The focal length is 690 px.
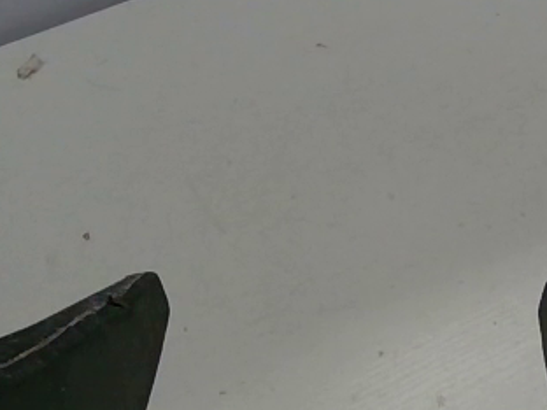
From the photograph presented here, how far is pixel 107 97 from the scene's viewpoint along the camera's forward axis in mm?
605

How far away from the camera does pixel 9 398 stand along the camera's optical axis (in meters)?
0.095

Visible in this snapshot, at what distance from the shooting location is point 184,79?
0.596m

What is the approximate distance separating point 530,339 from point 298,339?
0.447 ft

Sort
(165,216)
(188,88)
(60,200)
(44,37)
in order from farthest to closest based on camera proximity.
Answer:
(44,37), (188,88), (60,200), (165,216)

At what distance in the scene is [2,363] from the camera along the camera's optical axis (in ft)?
0.325

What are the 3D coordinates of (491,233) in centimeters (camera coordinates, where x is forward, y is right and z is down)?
(42.8, 14.0, 1.9)

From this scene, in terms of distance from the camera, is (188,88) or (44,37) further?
(44,37)

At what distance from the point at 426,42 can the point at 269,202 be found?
197 mm

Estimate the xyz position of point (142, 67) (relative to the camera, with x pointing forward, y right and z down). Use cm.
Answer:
(61.9, -11.0, -11.9)

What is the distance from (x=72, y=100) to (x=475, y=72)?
33.7cm

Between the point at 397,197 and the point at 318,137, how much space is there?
0.282 ft

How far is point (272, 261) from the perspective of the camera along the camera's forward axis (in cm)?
45.6

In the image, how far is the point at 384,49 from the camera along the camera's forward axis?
22.16 inches

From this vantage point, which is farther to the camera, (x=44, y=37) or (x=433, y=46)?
(x=44, y=37)

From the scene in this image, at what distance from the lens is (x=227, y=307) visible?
44.2 cm

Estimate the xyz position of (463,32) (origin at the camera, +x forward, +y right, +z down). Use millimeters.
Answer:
(556, 158, -143)

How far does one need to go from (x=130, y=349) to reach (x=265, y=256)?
325mm

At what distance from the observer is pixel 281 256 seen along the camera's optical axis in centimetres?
45.7

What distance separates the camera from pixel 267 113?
548mm

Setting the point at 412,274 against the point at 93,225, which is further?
the point at 93,225

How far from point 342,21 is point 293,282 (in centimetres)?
26.6

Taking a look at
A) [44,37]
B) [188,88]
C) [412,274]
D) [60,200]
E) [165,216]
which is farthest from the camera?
[44,37]
